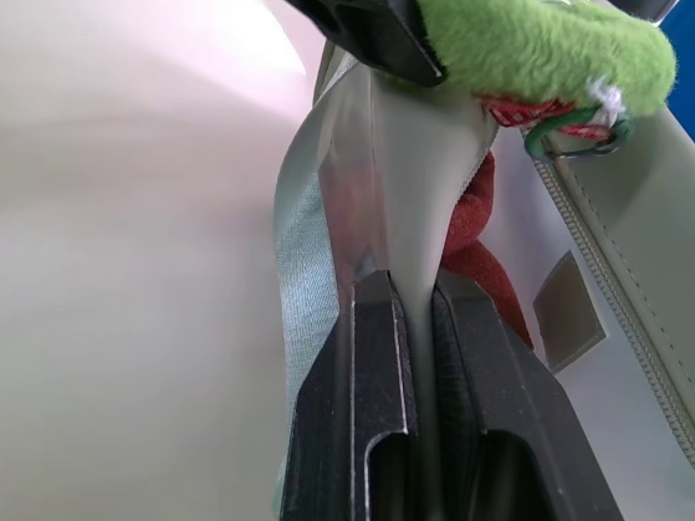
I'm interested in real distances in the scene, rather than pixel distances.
The spot at (367, 295) and the spot at (382, 272) are 0.8cm apart.
The distance between the lens and the spot at (373, 95) is 10.1cm.
From the lens, the spot at (535, 27) is about 8.2cm away.
The camera sees the spot at (382, 272) at a depth of 8.2cm.
